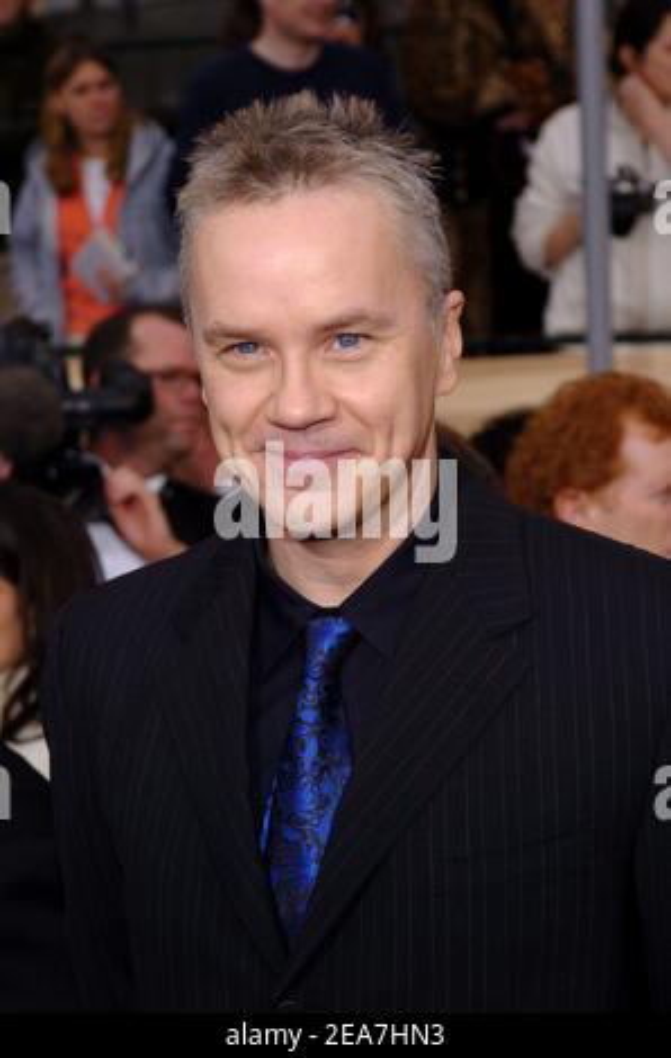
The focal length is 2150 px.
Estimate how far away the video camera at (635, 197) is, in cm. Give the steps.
Edges: (625, 166), (625, 237)
Actual size ≈ 14.2 cm
Size in pixels = 237 - 166 = 71 px
Distance = focal length · actual size / size in pixels = 2150 · 14.2 / 71 = 430.0 cm
